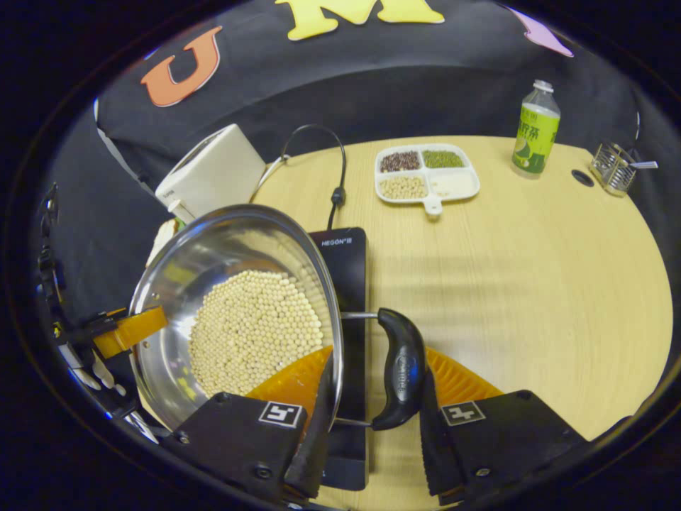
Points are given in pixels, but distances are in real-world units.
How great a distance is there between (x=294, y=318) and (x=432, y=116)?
22.48 inches

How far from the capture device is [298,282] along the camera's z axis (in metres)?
0.206

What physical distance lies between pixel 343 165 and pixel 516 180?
310 millimetres

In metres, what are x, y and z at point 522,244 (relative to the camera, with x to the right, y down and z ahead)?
(0.228, -0.018, 0.220)

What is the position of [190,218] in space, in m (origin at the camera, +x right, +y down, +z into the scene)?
(-0.264, -0.074, 0.329)

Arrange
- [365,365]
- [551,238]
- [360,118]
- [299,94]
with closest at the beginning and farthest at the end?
1. [365,365]
2. [551,238]
3. [299,94]
4. [360,118]

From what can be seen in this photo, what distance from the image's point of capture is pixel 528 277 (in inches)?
7.68

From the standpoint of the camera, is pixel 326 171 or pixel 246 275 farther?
pixel 326 171

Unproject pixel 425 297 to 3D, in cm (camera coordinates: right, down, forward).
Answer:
(9.1, 5.2, 22.9)

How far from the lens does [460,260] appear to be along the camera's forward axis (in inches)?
9.41

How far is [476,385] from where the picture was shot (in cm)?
7.4

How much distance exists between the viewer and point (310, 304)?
194 millimetres

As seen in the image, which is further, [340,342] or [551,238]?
[551,238]

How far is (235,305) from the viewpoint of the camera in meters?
0.221

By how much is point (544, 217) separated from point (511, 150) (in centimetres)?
21.4

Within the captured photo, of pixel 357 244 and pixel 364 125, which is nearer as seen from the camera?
pixel 357 244

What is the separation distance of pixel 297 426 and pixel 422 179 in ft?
1.140

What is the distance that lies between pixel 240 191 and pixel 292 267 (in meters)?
0.279

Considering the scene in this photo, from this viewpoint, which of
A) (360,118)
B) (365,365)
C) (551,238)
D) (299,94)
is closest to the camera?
(365,365)

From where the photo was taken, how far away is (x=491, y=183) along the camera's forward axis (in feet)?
0.933

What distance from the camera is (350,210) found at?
333 mm

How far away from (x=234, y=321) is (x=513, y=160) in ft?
1.595

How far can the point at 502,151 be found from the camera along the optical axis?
32.1 cm
